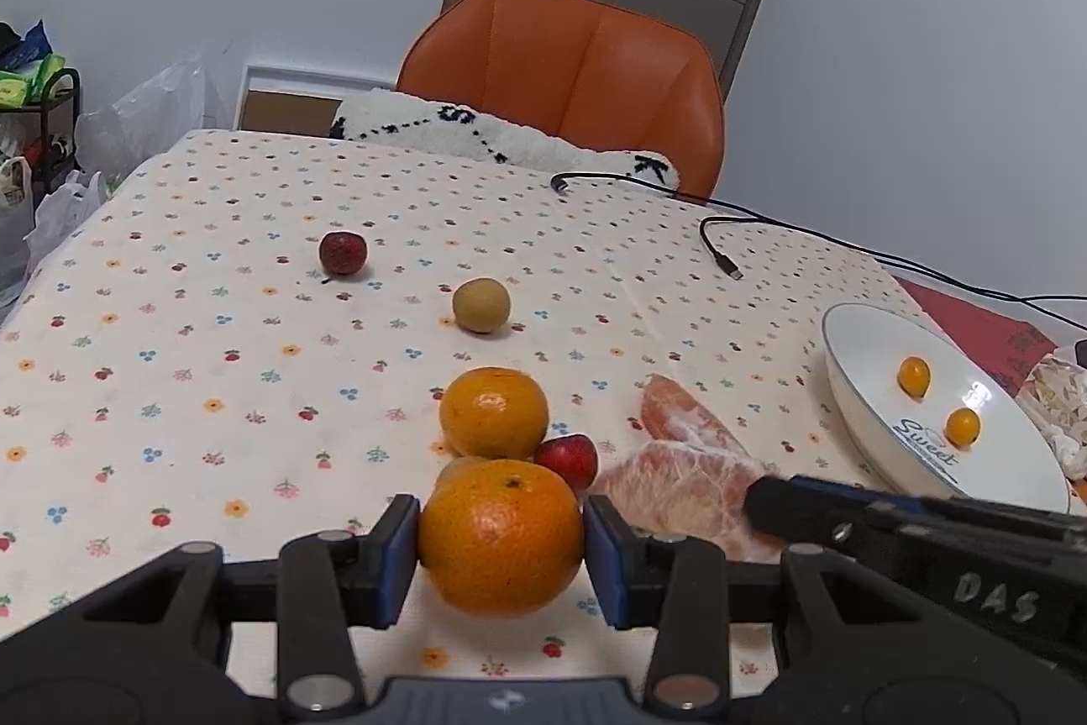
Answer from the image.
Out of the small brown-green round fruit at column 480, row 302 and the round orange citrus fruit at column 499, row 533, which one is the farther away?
small brown-green round fruit
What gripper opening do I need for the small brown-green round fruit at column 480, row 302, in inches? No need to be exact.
1
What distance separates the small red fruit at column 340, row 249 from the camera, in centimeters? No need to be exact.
30
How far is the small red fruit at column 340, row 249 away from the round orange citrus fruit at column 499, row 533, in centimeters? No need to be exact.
21
